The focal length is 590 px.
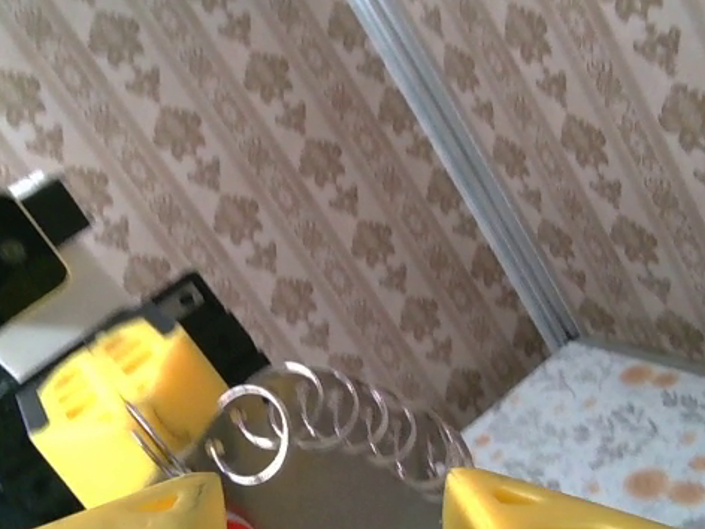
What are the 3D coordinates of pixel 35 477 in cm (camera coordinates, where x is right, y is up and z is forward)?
(-11.0, -7.4, 19.5)

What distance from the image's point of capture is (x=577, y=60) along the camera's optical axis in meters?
0.607

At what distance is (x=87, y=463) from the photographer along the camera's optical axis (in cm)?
14.5

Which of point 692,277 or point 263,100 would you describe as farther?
point 263,100

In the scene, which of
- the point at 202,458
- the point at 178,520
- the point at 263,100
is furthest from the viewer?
the point at 263,100

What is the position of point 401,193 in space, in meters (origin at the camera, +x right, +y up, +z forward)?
(0.070, 0.103, 0.858)

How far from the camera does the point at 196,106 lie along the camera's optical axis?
2.491 ft

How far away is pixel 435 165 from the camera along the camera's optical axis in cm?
87.3

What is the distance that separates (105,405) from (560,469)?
63.4 cm

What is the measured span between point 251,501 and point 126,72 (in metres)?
0.708

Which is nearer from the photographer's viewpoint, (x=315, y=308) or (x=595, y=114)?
(x=595, y=114)

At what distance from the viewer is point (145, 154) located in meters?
0.742

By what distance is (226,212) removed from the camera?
77.9cm

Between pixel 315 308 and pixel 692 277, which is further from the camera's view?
pixel 315 308

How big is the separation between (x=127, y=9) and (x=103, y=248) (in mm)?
303

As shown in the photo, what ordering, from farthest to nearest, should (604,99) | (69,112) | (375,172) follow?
(375,172)
(69,112)
(604,99)

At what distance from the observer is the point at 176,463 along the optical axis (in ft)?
0.457

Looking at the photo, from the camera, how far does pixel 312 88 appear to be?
0.808 m

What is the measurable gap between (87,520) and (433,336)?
83.5cm

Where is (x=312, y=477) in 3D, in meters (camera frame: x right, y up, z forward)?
(-0.010, -0.055, 0.150)

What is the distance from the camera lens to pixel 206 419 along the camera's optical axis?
154mm

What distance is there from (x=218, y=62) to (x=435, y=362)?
52.9 cm

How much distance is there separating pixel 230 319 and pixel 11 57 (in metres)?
0.637
